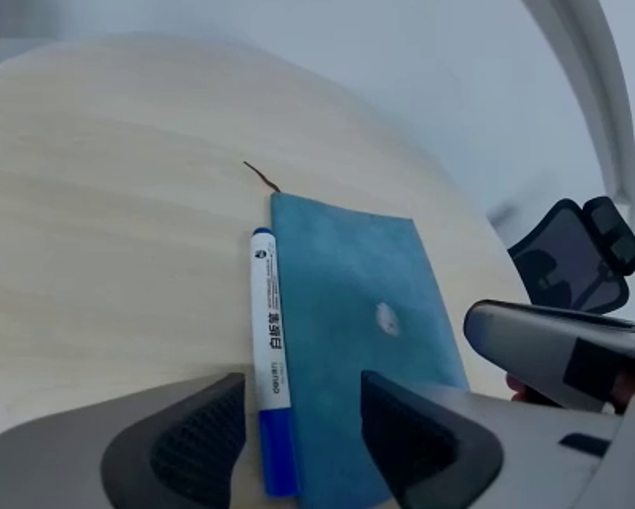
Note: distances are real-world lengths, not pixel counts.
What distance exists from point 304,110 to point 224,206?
0.937 feet

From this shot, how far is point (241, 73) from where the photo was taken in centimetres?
35.4

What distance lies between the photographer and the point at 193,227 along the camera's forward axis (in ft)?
0.473

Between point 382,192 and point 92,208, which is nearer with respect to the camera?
point 92,208

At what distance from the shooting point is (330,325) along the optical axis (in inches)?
5.62

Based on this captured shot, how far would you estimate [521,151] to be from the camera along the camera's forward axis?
82.4cm

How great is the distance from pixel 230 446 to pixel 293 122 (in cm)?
35.0

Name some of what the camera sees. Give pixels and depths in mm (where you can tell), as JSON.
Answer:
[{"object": "notebook", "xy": [357, 330], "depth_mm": 149}, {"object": "black chair", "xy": [577, 252]}]

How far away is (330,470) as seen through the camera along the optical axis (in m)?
0.093

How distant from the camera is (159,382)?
0.291ft

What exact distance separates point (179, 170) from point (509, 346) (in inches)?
9.21

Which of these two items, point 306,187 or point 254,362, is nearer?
point 254,362

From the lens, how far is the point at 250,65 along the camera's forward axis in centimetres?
40.7

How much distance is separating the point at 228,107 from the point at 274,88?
0.161 m

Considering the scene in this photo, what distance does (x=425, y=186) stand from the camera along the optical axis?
1.354 ft

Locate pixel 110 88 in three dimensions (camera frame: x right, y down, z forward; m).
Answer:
(-0.233, -0.192, 0.186)

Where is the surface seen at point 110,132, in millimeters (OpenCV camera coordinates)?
(-178, -107, 153)

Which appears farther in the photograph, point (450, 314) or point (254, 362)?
point (450, 314)
